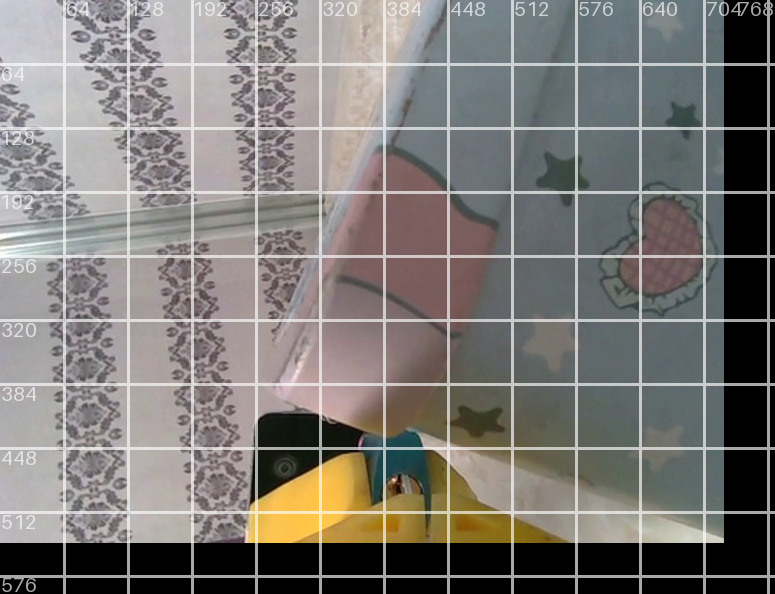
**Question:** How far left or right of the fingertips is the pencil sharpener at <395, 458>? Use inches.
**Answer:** left 0.3

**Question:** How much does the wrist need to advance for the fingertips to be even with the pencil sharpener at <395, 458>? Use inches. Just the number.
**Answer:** 0.7

